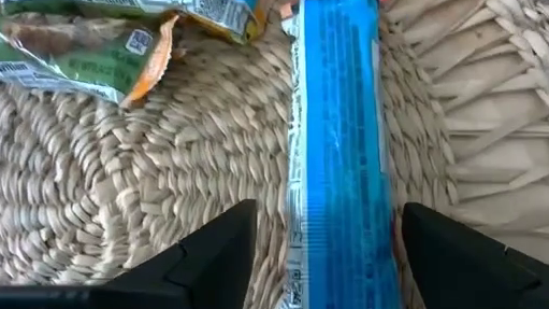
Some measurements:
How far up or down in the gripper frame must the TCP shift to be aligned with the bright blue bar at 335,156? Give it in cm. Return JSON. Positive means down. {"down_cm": -2.0}
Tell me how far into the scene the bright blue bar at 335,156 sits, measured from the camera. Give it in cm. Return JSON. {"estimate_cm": 10.6}
